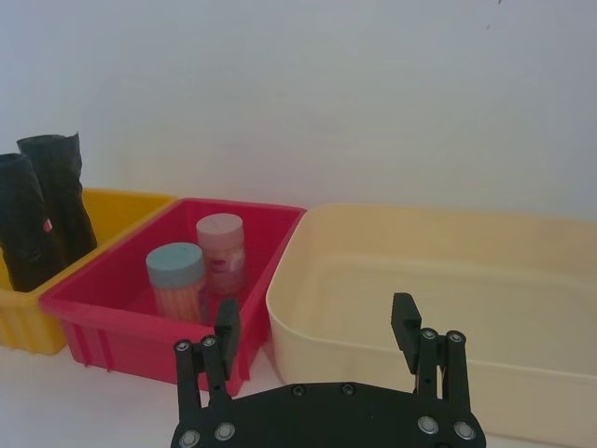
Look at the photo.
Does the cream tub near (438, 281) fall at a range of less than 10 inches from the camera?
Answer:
no
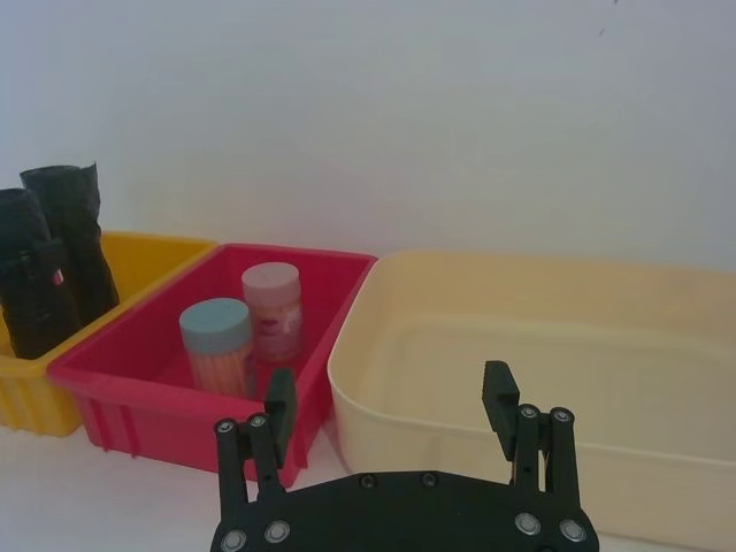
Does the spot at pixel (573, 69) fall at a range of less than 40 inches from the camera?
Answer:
yes
